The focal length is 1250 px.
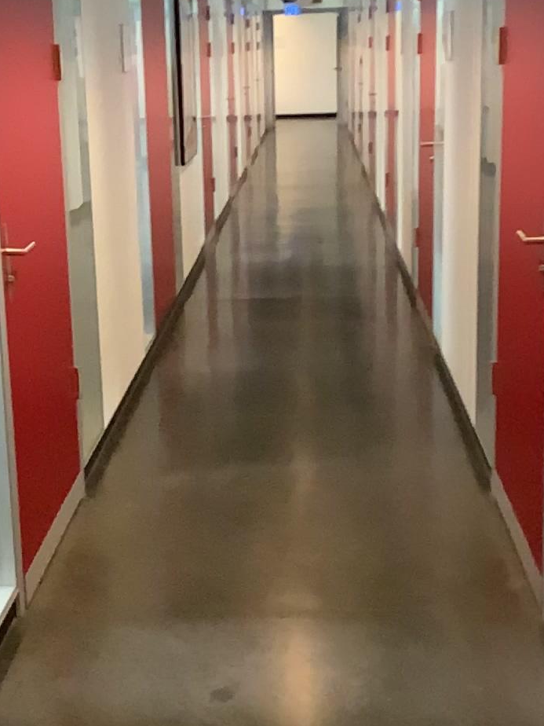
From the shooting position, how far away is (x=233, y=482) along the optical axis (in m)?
4.71

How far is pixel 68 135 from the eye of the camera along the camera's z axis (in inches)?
176

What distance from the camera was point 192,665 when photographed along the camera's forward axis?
11.0 ft

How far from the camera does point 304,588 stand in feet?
12.4

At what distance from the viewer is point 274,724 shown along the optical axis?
306cm

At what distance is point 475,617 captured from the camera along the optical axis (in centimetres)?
359

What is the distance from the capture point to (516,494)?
13.6ft

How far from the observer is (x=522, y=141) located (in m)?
3.90
